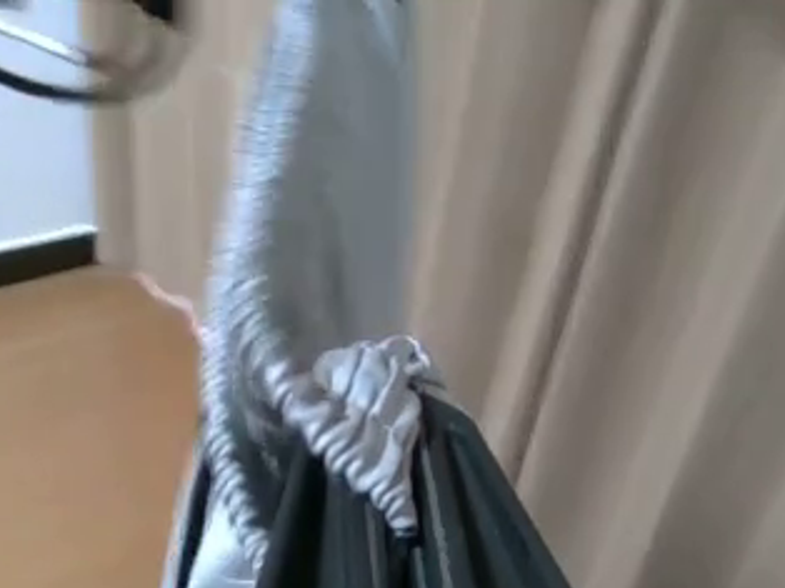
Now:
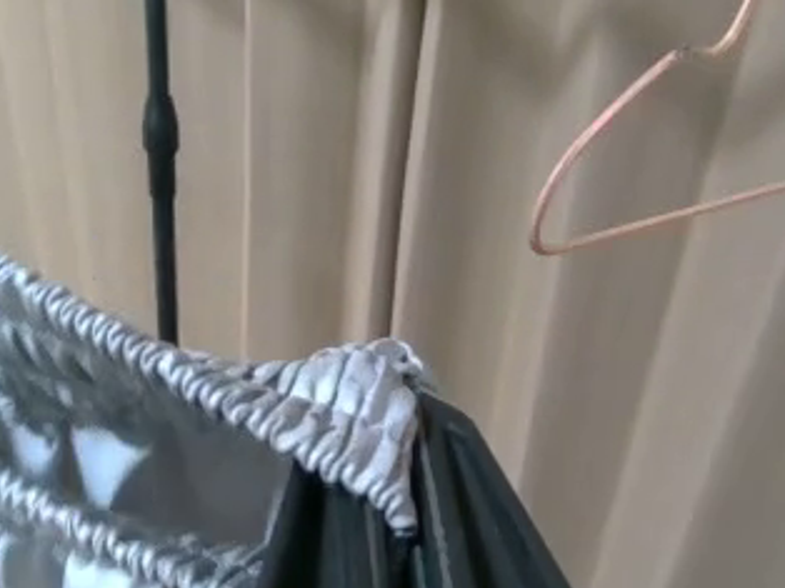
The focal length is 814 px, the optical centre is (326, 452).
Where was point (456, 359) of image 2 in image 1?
[647, 311]
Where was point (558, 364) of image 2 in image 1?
[758, 327]
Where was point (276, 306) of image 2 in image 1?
[468, 239]
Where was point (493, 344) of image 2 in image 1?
[690, 300]
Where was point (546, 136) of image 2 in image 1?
out of view
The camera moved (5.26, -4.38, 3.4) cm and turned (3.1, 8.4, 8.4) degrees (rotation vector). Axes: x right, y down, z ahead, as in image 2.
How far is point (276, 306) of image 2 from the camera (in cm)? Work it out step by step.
In image 1: (468, 239)
Lens distortion: small
Without the rotation = (468, 239) rotated by (-3.1, -8.4, -8.4) degrees = (318, 278)
Shift in x = 318 - 276 = 42 px
Pixels from centre = 318 - 326 = -8 px
Depth = (focal length * move right - pixels from centre * move ahead) / shift = (814 * 5.26 - (-8) * 3.4) / 42 = (4281.64 - (-27.2)) / 42 = 4308.84 / 42 = 102.6 cm
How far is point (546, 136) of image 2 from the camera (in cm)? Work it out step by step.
In image 1: out of view, so can't triangulate
Depth: about 75.8 cm
